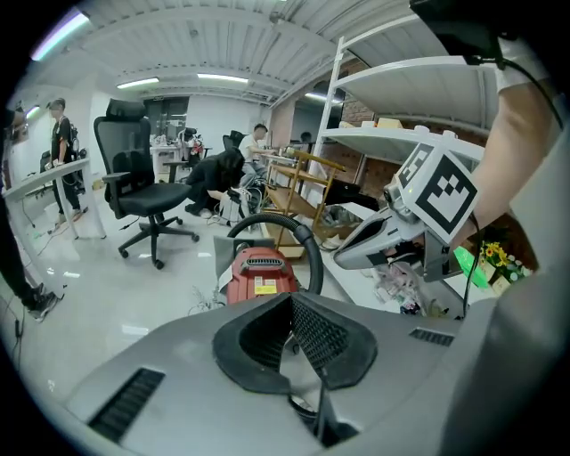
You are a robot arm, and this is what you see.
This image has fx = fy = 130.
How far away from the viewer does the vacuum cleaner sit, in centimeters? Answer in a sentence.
The distance from the camera to the vacuum cleaner is 37.4 centimetres.
